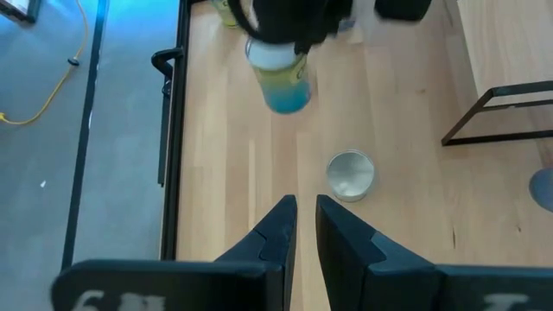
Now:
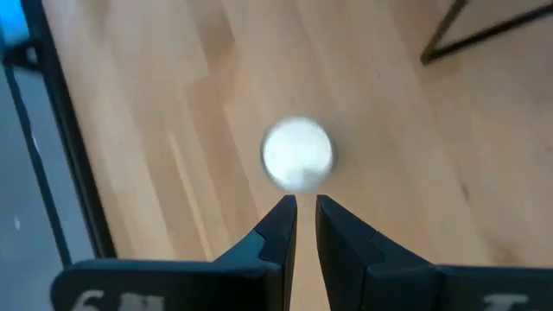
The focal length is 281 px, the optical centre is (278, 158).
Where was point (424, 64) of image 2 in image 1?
[443, 145]
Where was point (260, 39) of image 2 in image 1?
[335, 98]
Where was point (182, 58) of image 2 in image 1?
hidden
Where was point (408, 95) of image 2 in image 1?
[428, 162]
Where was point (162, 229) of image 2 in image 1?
[222, 207]
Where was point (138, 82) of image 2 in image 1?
[239, 100]
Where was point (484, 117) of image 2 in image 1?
[476, 191]
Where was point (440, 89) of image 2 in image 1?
[450, 164]
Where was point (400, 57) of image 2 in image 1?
[428, 136]
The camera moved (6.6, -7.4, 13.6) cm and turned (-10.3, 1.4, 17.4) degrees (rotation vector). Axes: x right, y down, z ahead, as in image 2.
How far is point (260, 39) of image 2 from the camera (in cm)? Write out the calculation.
In image 1: (335, 98)
Lens distortion: small
With the camera's turn undone = (335, 98) rotated by (10.3, -1.4, -17.4) degrees = (302, 29)
Disparity in x = 302 - 260 = 42 px
Pixels from centre = 302 - 278 = 24 px
Depth = (focal length * move right - pixels from centre * move ahead) / disparity = (281 * 6.6 - 24 * 13.6) / 42 = (1854.6 - 326.4) / 42 = 1528.2 / 42 = 36.4 cm
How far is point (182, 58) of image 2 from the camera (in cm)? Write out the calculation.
In image 1: hidden, so can't triangulate
Estimated depth ~ 39.3 cm
